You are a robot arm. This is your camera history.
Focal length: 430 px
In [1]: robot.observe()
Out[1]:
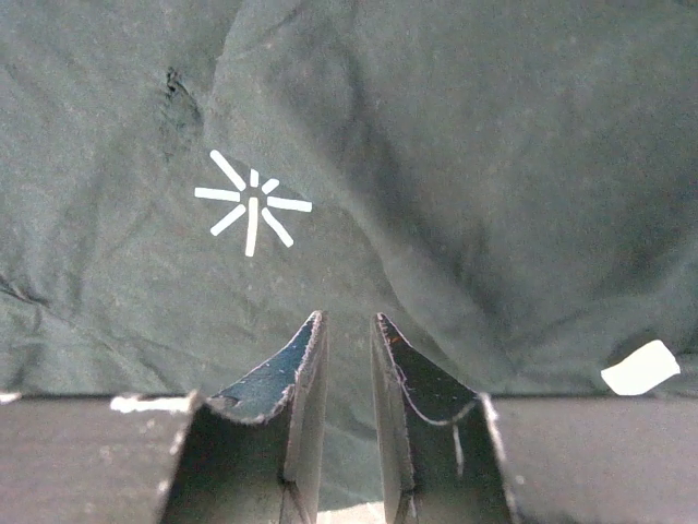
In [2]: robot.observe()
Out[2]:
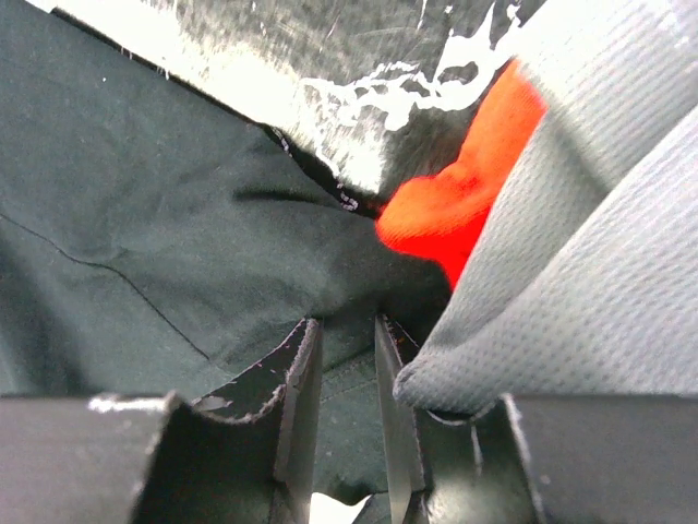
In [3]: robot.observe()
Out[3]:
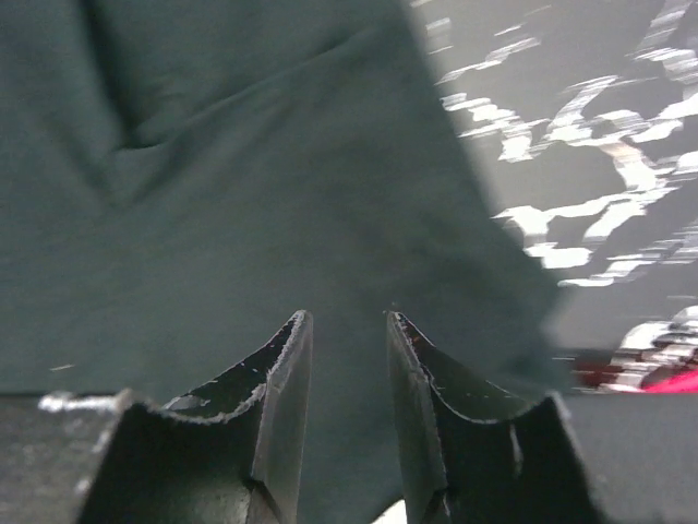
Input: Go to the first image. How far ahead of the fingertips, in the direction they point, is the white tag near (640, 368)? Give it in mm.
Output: 14
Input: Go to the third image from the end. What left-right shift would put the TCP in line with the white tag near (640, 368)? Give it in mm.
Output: 143 to the right
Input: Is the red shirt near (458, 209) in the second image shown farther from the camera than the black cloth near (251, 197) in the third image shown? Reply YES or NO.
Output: NO
